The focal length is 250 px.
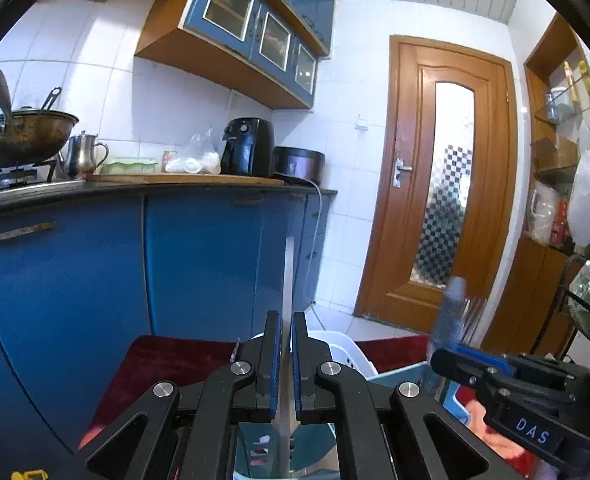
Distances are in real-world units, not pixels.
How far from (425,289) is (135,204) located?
154.3 centimetres

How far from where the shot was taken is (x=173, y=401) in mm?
59

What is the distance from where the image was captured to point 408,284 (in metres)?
1.439

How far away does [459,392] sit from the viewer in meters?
0.274

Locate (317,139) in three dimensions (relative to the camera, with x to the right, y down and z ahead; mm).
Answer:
(148, -659, 1543)

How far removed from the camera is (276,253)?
3.451ft

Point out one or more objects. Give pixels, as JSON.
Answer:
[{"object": "flat silver utensil handle", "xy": [288, 275]}, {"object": "teal utensil caddy", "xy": [314, 442]}]

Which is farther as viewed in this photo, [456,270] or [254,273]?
[456,270]

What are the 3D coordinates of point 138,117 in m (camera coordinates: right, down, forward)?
(-0.632, -0.510, 0.790)

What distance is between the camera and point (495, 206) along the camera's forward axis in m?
1.128

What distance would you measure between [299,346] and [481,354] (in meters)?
0.141

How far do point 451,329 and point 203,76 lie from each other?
1358 mm

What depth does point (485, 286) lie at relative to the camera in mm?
1203

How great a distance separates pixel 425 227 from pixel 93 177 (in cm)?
159.5

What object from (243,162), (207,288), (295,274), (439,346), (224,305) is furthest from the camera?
(295,274)

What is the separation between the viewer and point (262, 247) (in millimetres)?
938

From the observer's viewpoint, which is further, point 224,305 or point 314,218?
point 314,218

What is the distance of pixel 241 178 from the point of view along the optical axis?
27.88 inches
